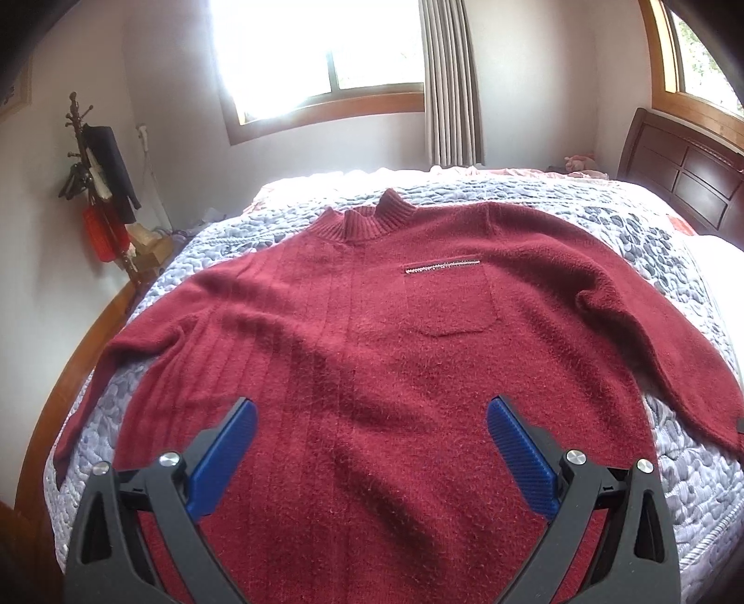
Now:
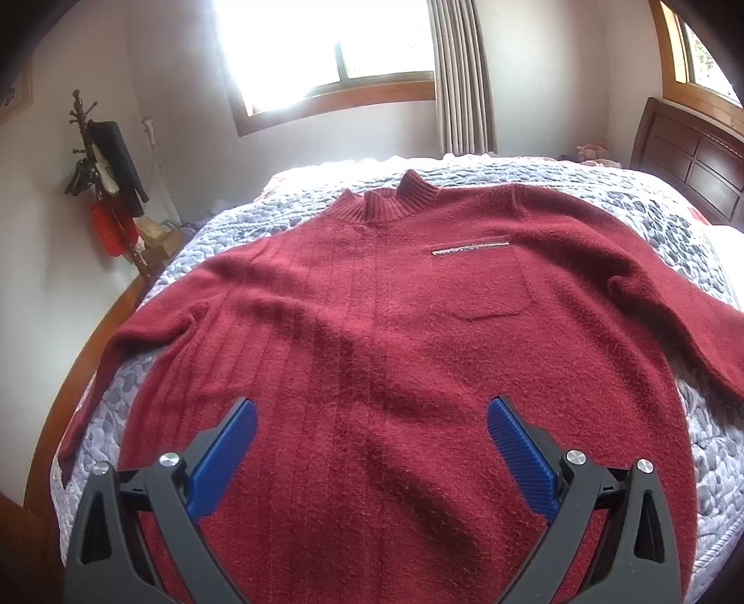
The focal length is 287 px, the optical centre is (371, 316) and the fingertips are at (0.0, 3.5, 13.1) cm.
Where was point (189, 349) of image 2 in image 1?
[178, 360]
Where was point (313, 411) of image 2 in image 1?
[289, 419]
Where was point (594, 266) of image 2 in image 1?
[563, 283]
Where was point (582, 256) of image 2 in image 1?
[551, 273]
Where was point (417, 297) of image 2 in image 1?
[388, 315]
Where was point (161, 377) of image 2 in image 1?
[152, 385]
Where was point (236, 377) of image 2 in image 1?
[221, 386]
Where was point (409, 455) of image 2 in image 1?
[372, 460]
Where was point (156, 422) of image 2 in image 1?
[148, 427]
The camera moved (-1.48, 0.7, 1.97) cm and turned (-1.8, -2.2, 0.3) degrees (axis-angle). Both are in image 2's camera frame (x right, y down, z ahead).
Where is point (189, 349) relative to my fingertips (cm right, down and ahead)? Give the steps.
Same point in image 1: (178, 360)
Lens distortion: too large to triangulate
Depth by eye ≈ 22.5 cm
Right of the camera ≈ -16.9 cm
Down from the camera ≈ 3.0 cm
Offset = (right, down, depth) - fingertips = (-16.9, 3.0, 22.5) - (0.0, 3.5, 13.1) = (-16.9, -0.5, 9.4) cm
If I closed now, would that point be between the fingertips? no
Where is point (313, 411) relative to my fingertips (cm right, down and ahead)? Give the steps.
Same point in image 1: (289, 419)
Lens distortion: too large to triangulate
Depth by eye ≈ 19.2 cm
Right of the camera ≈ -4.1 cm
Down from the camera ≈ 6.7 cm
Offset = (right, down, depth) - fingertips = (-4.1, 6.7, 19.2) - (0.0, 3.5, 13.1) = (-4.1, 3.2, 6.1) cm
If I closed now, would that point be between the fingertips? no
